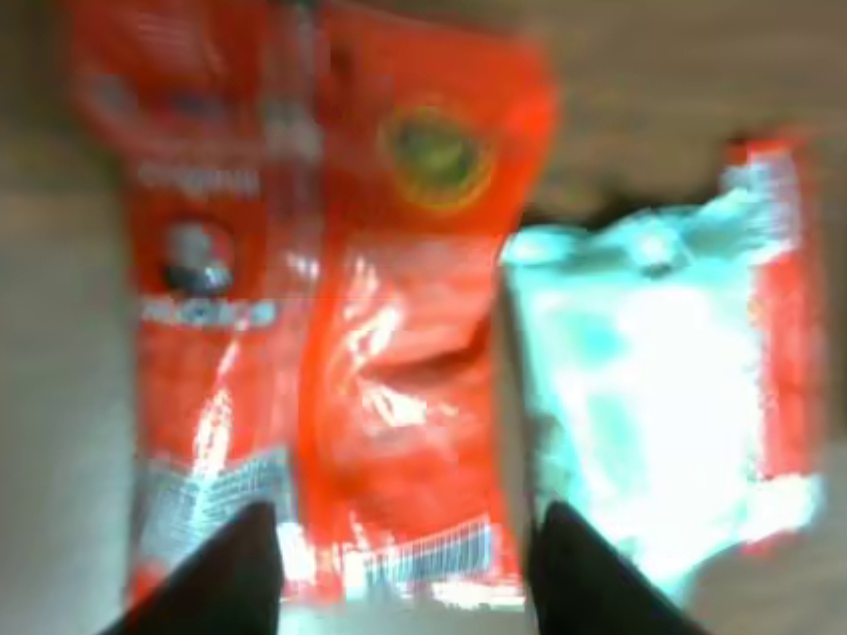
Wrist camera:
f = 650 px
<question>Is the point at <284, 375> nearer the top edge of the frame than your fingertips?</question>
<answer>Yes.</answer>
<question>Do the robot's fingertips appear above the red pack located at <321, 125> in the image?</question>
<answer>No.</answer>
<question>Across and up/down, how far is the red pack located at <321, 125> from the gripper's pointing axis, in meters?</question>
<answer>The in-plane displacement from the gripper axis to the red pack located at <321, 125> amounts to 0.02m to the left and 0.04m up.</answer>
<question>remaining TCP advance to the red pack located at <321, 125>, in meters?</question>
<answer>Projected onto the approach axis, the distance from the fingertips to the red pack located at <321, 125> comes to 0.09m.</answer>
